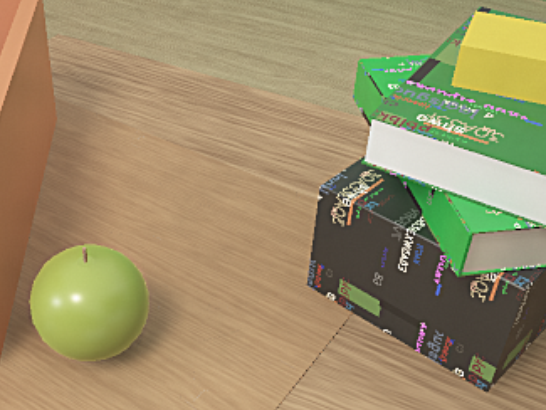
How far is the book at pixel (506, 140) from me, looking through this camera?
46.7 centimetres
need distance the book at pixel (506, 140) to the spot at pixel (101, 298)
24.3 centimetres
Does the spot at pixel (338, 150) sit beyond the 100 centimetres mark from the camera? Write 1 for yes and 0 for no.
0
